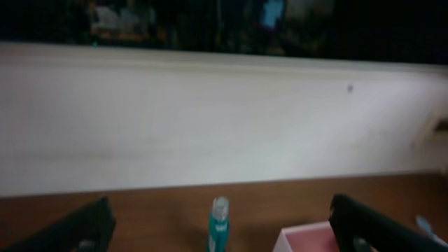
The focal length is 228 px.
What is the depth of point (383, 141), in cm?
75.4
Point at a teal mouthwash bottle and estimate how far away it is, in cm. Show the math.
Location: (218, 223)
Edges: (208, 224), (229, 225)
Span in pixels = √((229 - 208)² + (225 - 224)²) = 21 px
True span ≈ 4.0 cm
Depth = focal length · true span / span in pixels = 228 · 4.0 / 21 = 43.4 cm
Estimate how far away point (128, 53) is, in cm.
48.0
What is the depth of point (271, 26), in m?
0.529
